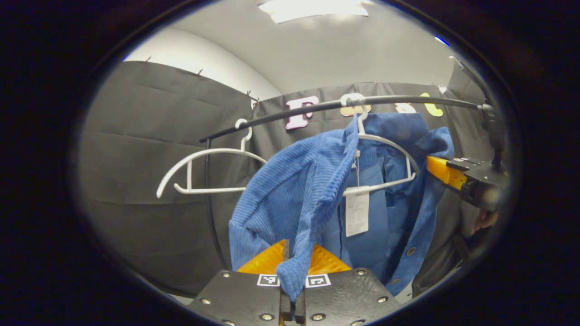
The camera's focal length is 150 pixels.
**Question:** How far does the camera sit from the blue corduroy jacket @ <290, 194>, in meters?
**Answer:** roughly 0.168 m

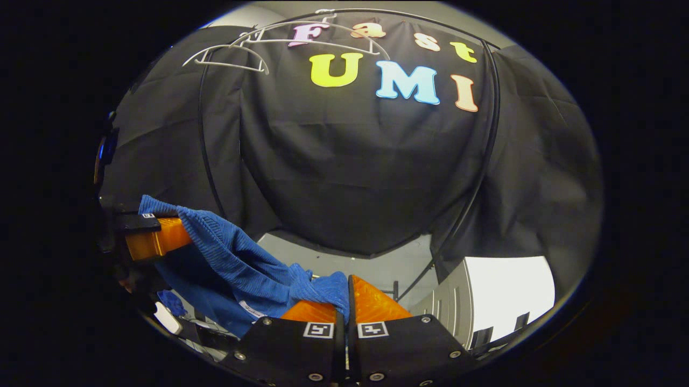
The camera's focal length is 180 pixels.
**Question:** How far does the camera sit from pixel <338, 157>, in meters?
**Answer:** roughly 0.904 m

